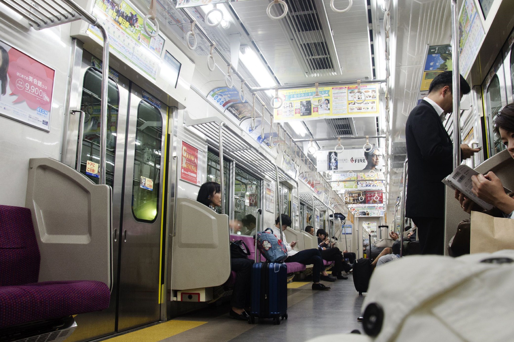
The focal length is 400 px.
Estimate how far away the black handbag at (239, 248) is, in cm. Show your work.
Opposite edges: (230, 251), (249, 251)
Physical size ≈ 21.6 cm
Size in pixels = 249 - 230 = 19 px
Depth = focal length · physical size / size in pixels = 400 · 21.6 / 19 = 454.7 cm
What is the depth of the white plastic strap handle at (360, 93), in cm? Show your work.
Opposite edges: (360, 80), (354, 103)
Physical size ≈ 37.3 cm
Size in pixels = √((360 - 354)² + (103 - 80)²) = 24 px
Depth = focal length · physical size / size in pixels = 400 · 37.3 / 24 = 621.7 cm
